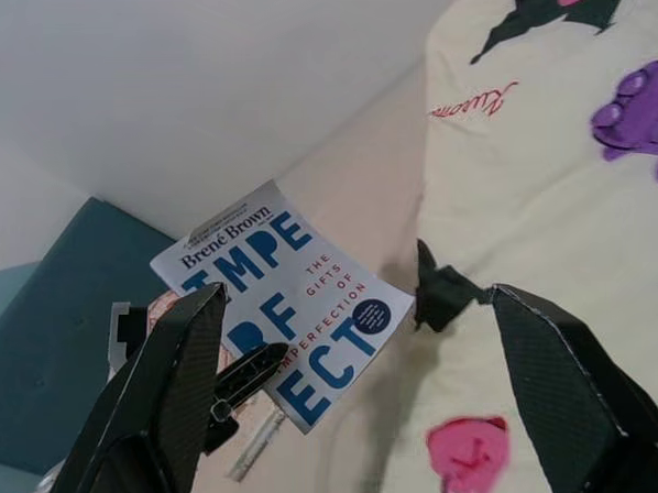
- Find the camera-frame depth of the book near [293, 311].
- Roughly 40.7 cm from the viewpoint.
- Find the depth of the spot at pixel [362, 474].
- Roughly 47.0 cm from the viewpoint.
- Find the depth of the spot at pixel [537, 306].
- Roughly 9.4 cm from the viewpoint.
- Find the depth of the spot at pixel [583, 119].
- Roughly 40.9 cm from the viewpoint.
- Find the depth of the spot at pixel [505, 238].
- Roughly 40.9 cm from the viewpoint.
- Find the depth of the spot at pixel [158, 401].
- Roughly 6.9 cm from the viewpoint.
